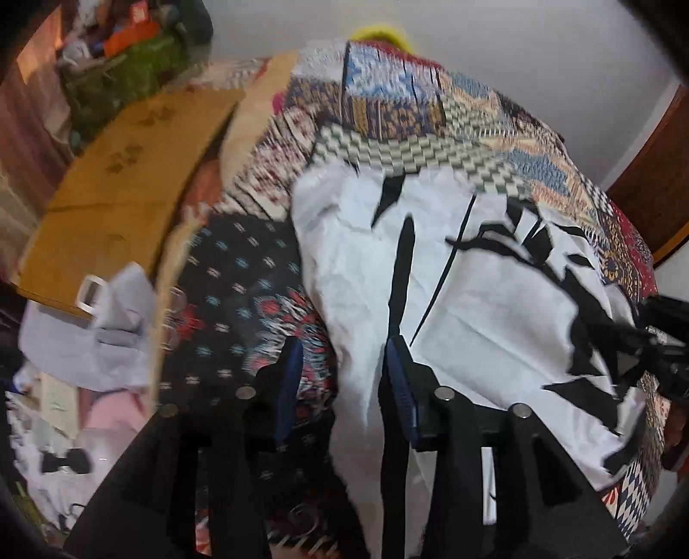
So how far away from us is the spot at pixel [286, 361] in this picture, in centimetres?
9.8 centimetres

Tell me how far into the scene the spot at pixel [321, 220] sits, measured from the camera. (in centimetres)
16.8 centimetres

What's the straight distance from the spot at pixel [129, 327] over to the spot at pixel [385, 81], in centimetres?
55.7 centimetres

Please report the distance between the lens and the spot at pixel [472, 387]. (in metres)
0.122 metres

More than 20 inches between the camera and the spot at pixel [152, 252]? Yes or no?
No

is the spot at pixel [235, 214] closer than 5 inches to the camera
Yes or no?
No

